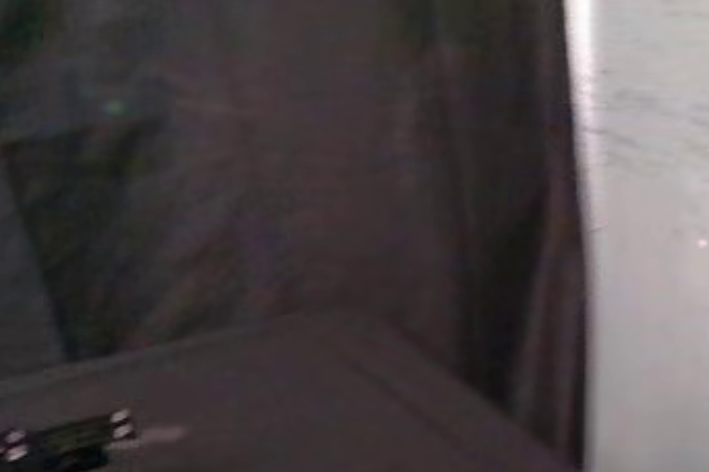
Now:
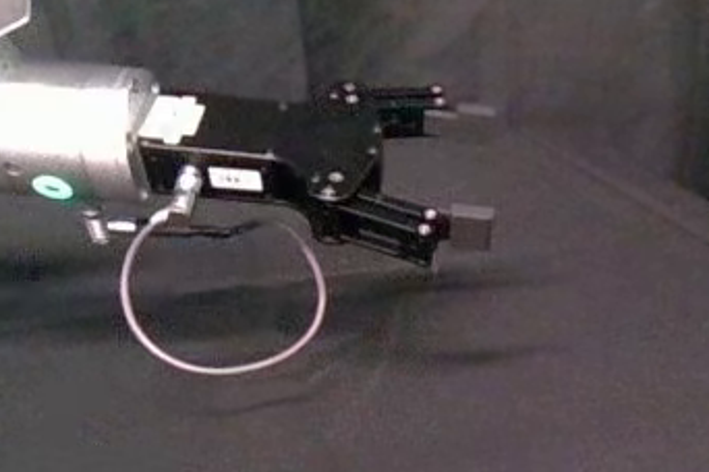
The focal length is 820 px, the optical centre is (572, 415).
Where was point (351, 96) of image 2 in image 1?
[16, 448]
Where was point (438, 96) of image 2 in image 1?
[121, 424]
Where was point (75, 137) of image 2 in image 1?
out of view
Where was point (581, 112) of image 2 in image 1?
[357, 289]
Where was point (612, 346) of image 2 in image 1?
out of view
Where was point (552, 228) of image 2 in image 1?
[312, 457]
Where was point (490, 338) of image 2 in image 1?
out of view
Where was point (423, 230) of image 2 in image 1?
out of view
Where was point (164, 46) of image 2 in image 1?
out of view
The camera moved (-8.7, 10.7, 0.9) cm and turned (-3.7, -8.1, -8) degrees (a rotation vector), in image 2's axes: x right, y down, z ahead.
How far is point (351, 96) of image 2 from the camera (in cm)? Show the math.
Same point in image 1: (16, 448)
Lens distortion: small
With the camera's turn undone = (16, 448) rotated by (3.7, 8.1, 8) degrees = (174, 331)
Shift in y = 331 - 96 = 235 px
Pixels from centre = 331 - 415 = -84 px
Depth = (focal length * move down - pixels from centre * move ahead) / shift = (820 * 10.7 - (-84) * 0.9) / 235 = (8774 - (-75.6)) / 235 = 8849.6 / 235 = 37.7 cm
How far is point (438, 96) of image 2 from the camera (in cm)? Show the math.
Same point in image 1: (121, 424)
Lens distortion: small
With the camera's turn undone = (121, 424) rotated by (3.7, 8.1, 8) degrees = (267, 321)
Shift in y = 321 - 96 = 225 px
Pixels from centre = 321 - 415 = -94 px
Depth = (focal length * move down - pixels from centre * move ahead) / shift = (820 * 10.7 - (-94) * 0.9) / 225 = (8774 - (-84.6)) / 225 = 8858.6 / 225 = 39.4 cm
